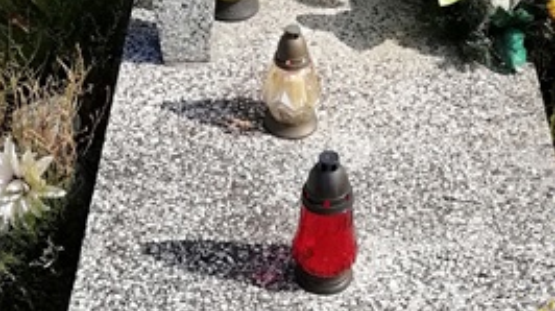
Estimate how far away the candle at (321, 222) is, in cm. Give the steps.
Opposite edges: (324, 150), (324, 294)
True span ≈ 20.5 cm
Apparent span = 294 − 150 = 144 px
Focal length ≈ 1000 px
Depth = focal length × true span ÷ apparent span = 1000 × 20.5 ÷ 144 = 142.4 cm
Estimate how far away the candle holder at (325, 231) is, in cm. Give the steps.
Opposite edges: (336, 152), (311, 293)
True span ≈ 20.3 cm
Apparent span = √((336 − 311)² + (293 − 152)²) = 143 px
Depth = focal length × true span ÷ apparent span = 1000 × 20.3 ÷ 143 = 142.0 cm
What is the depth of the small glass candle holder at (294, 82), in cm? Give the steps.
Opposite edges: (297, 24), (286, 139)
True span ≈ 19.2 cm
Apparent span = √((297 − 286)² + (139 − 24)²) = 116 px
Depth = focal length × true span ÷ apparent span = 1000 × 19.2 ÷ 116 = 165.5 cm
